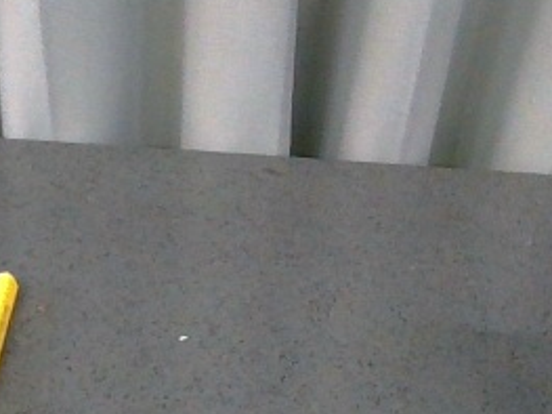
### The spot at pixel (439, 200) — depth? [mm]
The distance from the camera to the spot at pixel (439, 200) is 645 mm.

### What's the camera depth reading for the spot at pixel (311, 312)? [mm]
Seen from the camera, the spot at pixel (311, 312) lies at a depth of 512 mm.

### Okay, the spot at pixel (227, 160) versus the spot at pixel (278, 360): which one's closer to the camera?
The nearer to the camera, of the spot at pixel (227, 160) and the spot at pixel (278, 360), is the spot at pixel (278, 360).

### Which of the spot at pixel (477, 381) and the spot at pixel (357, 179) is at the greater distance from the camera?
Comparing the spot at pixel (357, 179) and the spot at pixel (477, 381), the more distant object is the spot at pixel (357, 179).

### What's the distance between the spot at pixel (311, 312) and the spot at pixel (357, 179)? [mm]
The distance from the spot at pixel (311, 312) to the spot at pixel (357, 179) is 176 mm.

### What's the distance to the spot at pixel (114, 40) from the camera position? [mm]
Relative to the camera, the spot at pixel (114, 40) sits at a depth of 631 mm.

